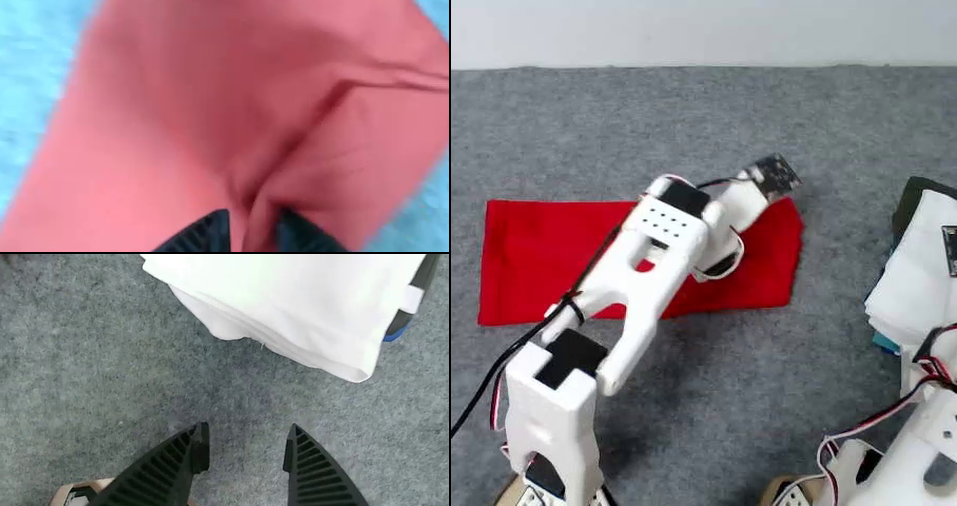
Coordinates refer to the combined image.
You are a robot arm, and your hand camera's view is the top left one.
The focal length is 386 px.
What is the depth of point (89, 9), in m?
0.158
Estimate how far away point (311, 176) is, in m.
0.143
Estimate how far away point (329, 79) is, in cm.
13.9
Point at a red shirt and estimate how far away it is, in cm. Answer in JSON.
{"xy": [236, 75], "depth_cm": 14.5}
